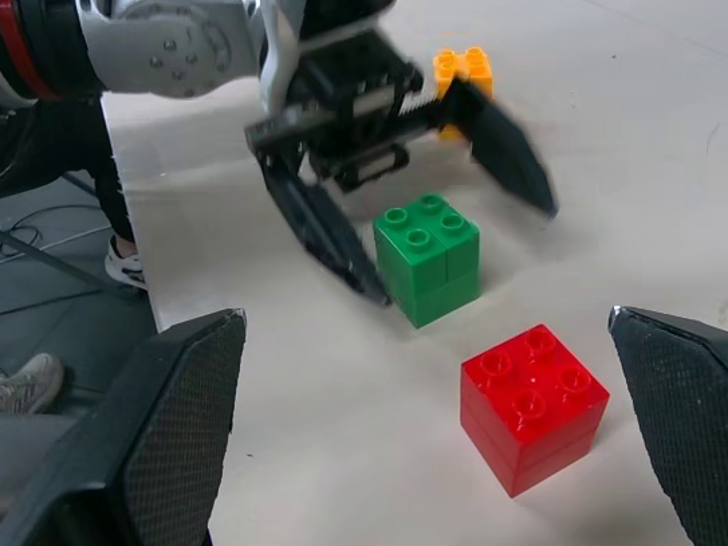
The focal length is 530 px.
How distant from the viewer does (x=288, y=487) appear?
17.3 centimetres

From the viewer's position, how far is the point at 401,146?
240 millimetres

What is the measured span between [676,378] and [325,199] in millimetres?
146

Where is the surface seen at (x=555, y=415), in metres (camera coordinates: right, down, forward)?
(0.049, 0.037, 0.136)

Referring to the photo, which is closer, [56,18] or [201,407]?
[201,407]

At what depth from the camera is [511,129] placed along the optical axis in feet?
0.710

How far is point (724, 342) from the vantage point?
0.248ft

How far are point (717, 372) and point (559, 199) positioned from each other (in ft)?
0.648

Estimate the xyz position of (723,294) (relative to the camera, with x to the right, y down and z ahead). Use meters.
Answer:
(0.140, 0.008, 0.202)

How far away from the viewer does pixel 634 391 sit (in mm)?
95

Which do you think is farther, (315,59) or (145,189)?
(145,189)

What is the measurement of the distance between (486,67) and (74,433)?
269 millimetres

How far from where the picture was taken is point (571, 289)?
0.217m

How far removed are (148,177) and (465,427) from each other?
0.788ft

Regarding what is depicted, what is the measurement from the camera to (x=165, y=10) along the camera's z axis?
232 millimetres

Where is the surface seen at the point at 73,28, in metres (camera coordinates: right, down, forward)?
(-0.127, -0.106, 0.232)

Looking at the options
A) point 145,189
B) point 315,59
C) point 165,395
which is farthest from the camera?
point 145,189

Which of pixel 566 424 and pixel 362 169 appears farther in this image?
pixel 362 169

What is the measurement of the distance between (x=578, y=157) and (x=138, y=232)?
234 mm

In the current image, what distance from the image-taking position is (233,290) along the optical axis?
0.243m

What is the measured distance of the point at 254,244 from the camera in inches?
10.35

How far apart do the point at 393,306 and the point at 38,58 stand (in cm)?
19.0

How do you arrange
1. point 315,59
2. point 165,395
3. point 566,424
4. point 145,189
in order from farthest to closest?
point 145,189, point 315,59, point 566,424, point 165,395
